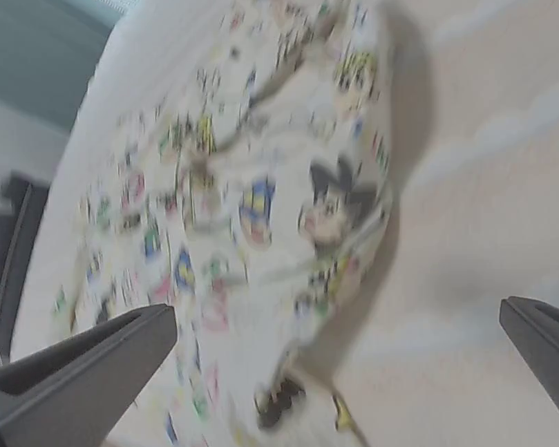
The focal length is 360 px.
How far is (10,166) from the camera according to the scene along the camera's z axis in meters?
2.220

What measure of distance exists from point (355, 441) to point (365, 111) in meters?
0.150

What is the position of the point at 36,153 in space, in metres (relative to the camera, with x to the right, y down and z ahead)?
(-1.794, -0.417, 2.364)

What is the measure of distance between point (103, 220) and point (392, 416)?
0.486 m

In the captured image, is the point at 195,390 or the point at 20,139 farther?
the point at 20,139

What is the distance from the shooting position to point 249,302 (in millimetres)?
221

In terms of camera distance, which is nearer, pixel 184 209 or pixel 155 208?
pixel 184 209

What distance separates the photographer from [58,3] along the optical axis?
59.63 inches

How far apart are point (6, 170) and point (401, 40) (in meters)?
2.838

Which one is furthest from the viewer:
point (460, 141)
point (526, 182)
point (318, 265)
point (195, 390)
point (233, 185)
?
point (233, 185)

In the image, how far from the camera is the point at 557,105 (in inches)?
4.70

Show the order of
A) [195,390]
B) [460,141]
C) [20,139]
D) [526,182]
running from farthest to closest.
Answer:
[20,139] > [195,390] > [460,141] > [526,182]

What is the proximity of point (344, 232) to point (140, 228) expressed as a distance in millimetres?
286

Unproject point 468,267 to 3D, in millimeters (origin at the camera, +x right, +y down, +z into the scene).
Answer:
(78, 22, 140)

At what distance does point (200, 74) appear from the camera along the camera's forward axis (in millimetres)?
389

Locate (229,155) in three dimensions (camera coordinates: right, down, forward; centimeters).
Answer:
(-4.2, -5.6, 29.7)

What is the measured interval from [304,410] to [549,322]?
0.137 m

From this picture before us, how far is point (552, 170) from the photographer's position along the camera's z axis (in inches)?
4.69

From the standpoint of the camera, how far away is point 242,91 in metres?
0.291

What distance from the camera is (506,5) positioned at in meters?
0.142

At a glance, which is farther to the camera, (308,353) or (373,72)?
(308,353)

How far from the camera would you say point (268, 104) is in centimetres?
27.1

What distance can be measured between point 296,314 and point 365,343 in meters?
0.037
